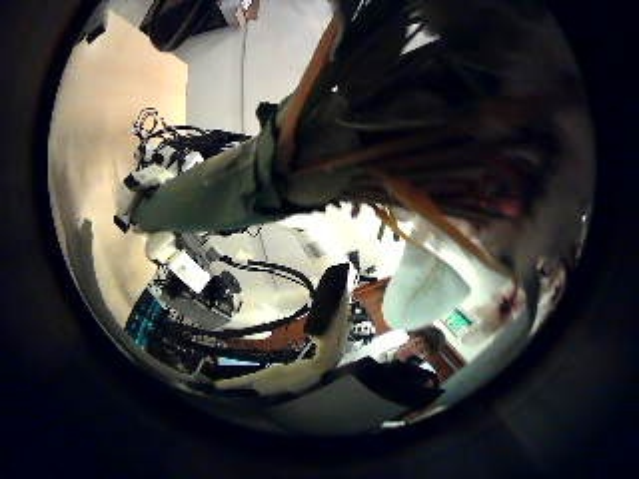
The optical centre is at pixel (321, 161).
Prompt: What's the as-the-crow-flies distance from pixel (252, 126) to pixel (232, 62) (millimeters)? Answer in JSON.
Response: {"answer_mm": 537}

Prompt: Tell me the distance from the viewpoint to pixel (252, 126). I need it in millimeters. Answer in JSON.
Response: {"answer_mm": 989}

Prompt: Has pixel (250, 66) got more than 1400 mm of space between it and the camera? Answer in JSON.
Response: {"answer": false}

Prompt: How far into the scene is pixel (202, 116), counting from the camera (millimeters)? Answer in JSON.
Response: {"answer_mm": 901}

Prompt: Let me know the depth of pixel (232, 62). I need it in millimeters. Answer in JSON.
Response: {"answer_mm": 892}

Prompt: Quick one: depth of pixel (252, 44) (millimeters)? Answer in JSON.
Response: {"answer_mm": 898}

